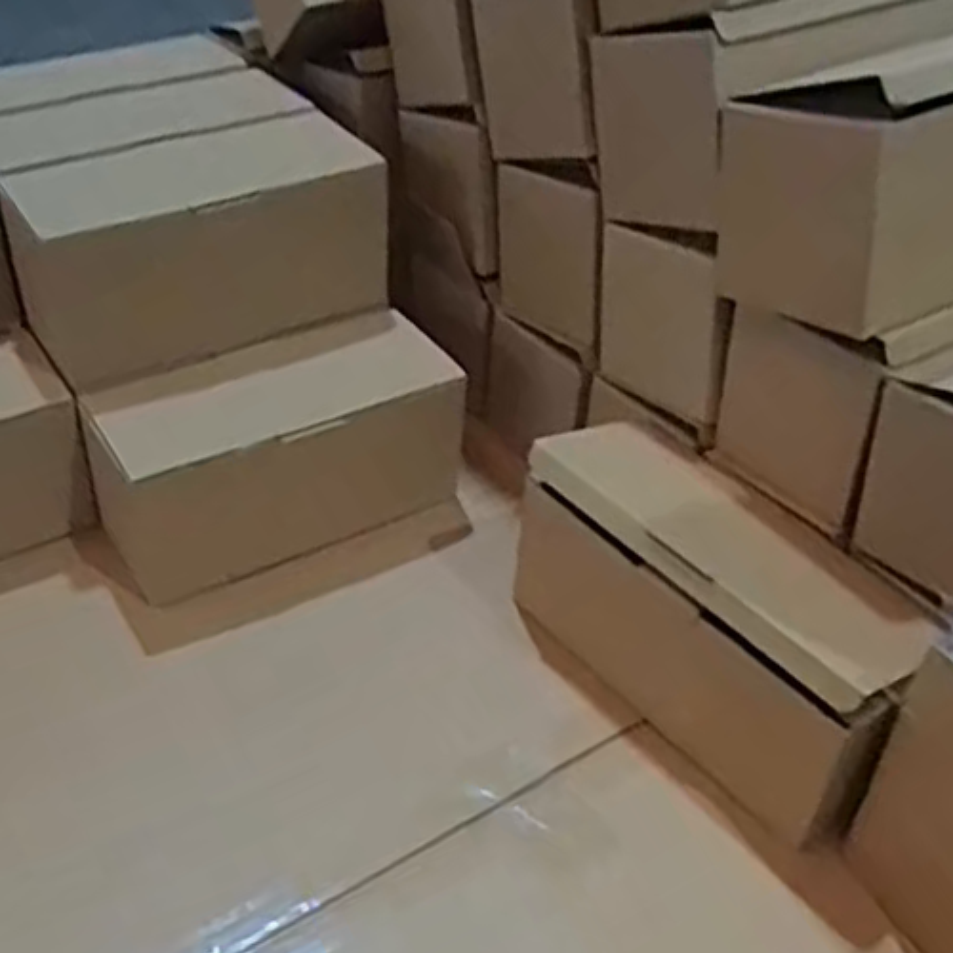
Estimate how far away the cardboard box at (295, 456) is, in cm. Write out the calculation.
Edges: (95, 504), (465, 396)
Actual size ≈ 24.0 cm
Apparent size = √((465 − 95)² + (504 − 396)²) = 385 px
Focal length ≈ 1130 px
Depth = focal length × actual size ÷ apparent size = 1130 × 24.0 ÷ 385 = 70.4 cm
